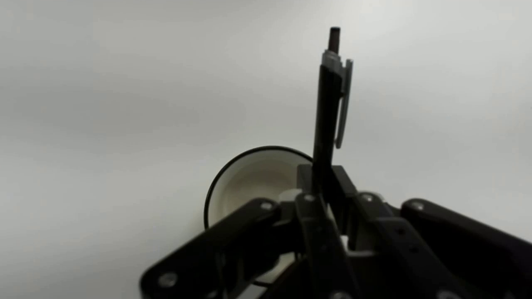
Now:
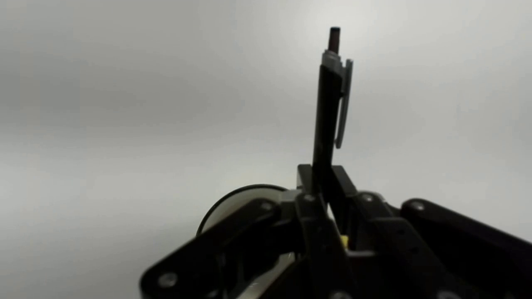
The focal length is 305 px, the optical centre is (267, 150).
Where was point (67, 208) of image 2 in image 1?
[87, 158]
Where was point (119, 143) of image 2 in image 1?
[138, 98]
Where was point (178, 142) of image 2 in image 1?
[196, 101]
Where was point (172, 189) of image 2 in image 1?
[189, 148]
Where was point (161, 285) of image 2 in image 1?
on the gripper
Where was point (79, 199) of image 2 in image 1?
[98, 151]
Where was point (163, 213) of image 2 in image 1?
[179, 170]
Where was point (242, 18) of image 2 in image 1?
out of view
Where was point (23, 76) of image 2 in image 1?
[47, 24]
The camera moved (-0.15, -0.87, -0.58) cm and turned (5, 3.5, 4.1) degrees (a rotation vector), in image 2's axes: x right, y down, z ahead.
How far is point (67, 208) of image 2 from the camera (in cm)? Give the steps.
In image 1: (87, 158)
Lens distortion: small
Corrected for the turn = (87, 158) rotated by (-5, -3.5, -4.1) degrees = (61, 200)
Disparity in y = 200 - 208 = -8 px, too small to triangulate
Estimated depth ≈ 28.2 cm
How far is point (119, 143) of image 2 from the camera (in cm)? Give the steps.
In image 1: (138, 98)
Lens distortion: small
Corrected for the turn = (138, 98) rotated by (-5, -3.5, -4.1) degrees = (114, 134)
Disparity in y = 134 - 143 = -9 px, too small to triangulate
Estimated depth ≈ 30.1 cm
